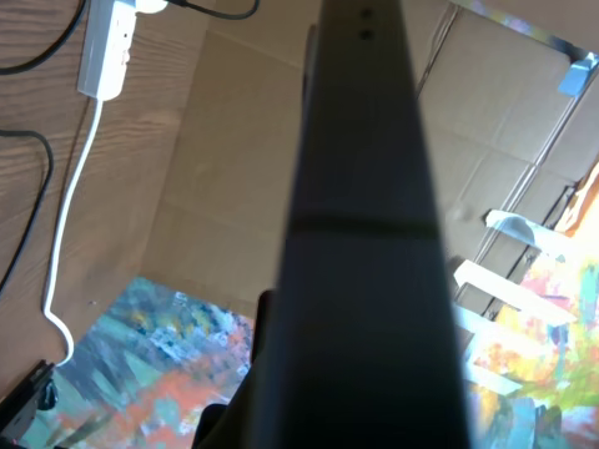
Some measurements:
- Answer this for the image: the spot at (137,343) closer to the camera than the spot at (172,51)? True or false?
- false
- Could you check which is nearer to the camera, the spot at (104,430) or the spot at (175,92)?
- That's the spot at (175,92).
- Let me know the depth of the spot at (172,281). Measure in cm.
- The spot at (172,281) sits about 101.1 cm away.
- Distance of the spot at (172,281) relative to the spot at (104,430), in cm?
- Straight line: 60.2 cm.
